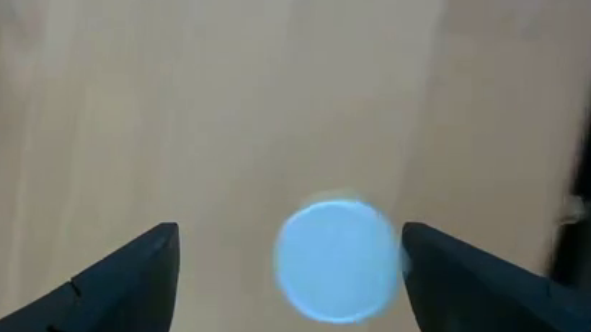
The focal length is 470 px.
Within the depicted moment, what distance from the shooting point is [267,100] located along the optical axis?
0.541 ft

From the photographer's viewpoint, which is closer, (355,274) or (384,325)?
(355,274)

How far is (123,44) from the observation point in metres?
0.168

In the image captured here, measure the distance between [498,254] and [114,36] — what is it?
0.155 metres

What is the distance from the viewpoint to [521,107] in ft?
0.522

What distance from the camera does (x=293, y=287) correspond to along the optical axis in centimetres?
10.2

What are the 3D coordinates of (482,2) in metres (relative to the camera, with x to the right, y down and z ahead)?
(0.060, -0.053, 0.159)

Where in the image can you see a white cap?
[336,260]

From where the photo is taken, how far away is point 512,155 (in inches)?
6.29

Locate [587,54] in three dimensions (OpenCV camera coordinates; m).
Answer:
(0.092, -0.035, 0.158)

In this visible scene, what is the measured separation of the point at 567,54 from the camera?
6.21 inches

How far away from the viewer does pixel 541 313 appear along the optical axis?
67 millimetres

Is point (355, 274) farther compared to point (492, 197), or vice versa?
point (492, 197)

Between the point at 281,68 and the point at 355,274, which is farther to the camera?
the point at 281,68

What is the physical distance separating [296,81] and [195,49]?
39 mm

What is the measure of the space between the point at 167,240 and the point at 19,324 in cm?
3.6

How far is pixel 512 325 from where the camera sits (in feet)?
0.229

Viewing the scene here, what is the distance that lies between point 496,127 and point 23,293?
186 mm
